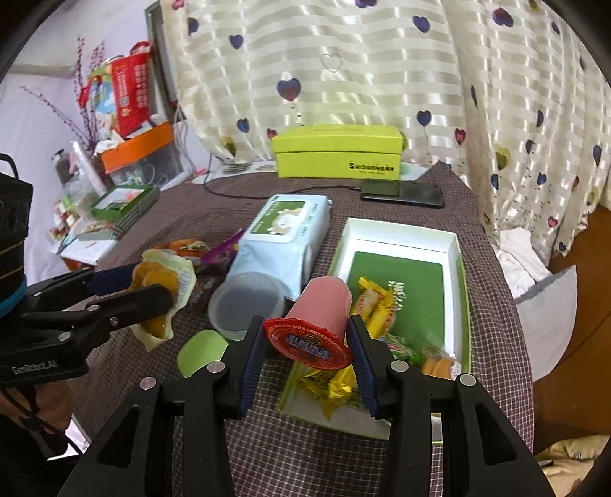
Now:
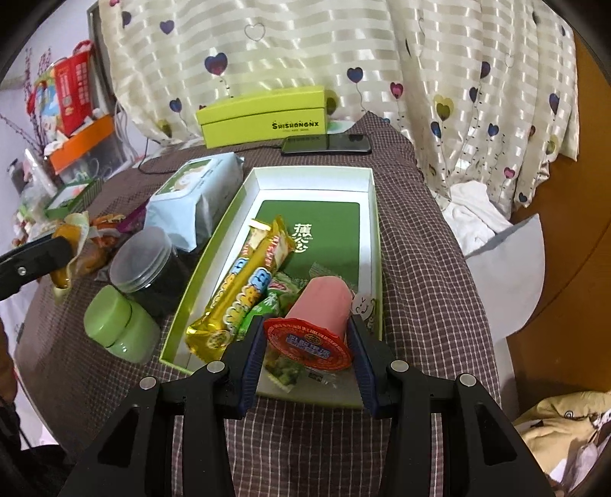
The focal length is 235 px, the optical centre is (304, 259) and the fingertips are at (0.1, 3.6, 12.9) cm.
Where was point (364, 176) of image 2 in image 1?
[448, 240]
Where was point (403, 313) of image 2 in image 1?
[476, 369]
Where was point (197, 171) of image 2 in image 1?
[294, 214]
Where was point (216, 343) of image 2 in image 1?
[343, 402]
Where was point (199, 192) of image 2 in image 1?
[304, 240]
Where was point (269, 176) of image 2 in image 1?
[362, 228]
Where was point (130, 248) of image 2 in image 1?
[234, 293]
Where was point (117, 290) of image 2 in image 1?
[223, 337]
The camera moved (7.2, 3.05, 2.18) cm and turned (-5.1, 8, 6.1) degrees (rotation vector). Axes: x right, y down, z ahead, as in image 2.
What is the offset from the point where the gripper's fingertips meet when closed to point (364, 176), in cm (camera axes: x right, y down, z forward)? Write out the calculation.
In image 1: (448, 240)
Lens distortion: too large to triangulate
Estimated depth ≈ 25.8 cm
Right of the camera ≈ 7.1 cm
Down from the camera ≈ -9.8 cm
Offset = (right, down, depth) − fingertips = (7.1, -9.8, 25.8) − (0.1, 3.6, 12.9) = (7.0, -13.4, 12.9) cm
Is that point where the fingertips would close? no
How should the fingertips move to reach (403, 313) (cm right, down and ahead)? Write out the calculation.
In image 1: (476, 369)
Lens distortion: too large to triangulate
Estimated depth ≈ 16.9 cm
Right of the camera ≈ 7.7 cm
Down from the camera ≈ 4.2 cm
Offset = (right, down, depth) − fingertips = (7.7, 4.2, 16.9) − (0.1, 3.6, 12.9) = (7.6, 0.6, 4.0) cm
Is that point where the fingertips would close? no
